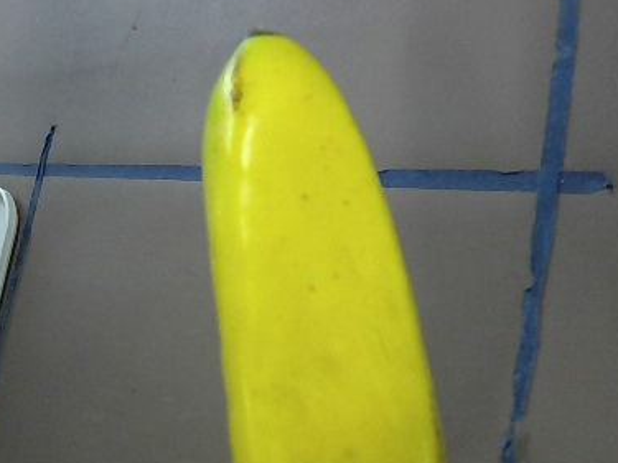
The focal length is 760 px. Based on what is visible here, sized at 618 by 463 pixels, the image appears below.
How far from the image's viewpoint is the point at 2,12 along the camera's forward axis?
685 millimetres

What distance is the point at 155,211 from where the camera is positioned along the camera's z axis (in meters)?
0.498

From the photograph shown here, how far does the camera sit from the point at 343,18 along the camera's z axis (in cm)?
43.7

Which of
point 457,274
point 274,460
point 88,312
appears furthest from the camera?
point 88,312

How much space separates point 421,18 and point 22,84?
1.251 feet

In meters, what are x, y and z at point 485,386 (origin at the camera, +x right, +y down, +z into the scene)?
(0.077, 0.068, 0.341)

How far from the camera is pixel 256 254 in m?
0.134

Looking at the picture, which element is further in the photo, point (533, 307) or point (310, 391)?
point (533, 307)

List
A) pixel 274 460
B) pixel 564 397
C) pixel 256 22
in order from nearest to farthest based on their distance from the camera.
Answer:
pixel 274 460
pixel 564 397
pixel 256 22

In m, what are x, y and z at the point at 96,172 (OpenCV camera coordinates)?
(-0.155, -0.043, 0.547)

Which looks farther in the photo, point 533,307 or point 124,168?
point 124,168

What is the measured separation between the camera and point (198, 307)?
0.456 m

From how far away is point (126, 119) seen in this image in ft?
1.764

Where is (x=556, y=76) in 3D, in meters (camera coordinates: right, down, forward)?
(0.113, -0.071, 0.352)

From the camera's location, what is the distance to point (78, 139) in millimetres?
569

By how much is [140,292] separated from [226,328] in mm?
368

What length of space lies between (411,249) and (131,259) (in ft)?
0.687

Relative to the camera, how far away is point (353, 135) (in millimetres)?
152

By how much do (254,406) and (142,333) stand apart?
14.45 inches

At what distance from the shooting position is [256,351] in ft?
0.425

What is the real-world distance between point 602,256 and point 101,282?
326 mm

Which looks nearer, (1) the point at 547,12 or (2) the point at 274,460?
(2) the point at 274,460

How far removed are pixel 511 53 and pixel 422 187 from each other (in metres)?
0.076
